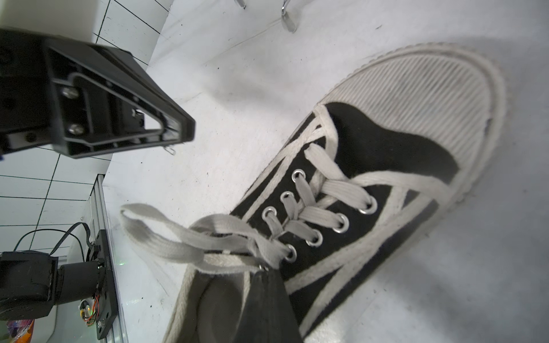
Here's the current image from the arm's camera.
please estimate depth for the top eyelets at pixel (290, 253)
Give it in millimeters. around 93 millimeters
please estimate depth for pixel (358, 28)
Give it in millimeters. around 155 millimeters
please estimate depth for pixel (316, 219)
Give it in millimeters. around 93 millimeters
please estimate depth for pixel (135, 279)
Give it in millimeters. around 312 millimeters
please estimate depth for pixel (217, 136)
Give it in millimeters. around 246 millimeters
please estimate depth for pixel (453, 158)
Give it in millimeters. around 75 millimeters
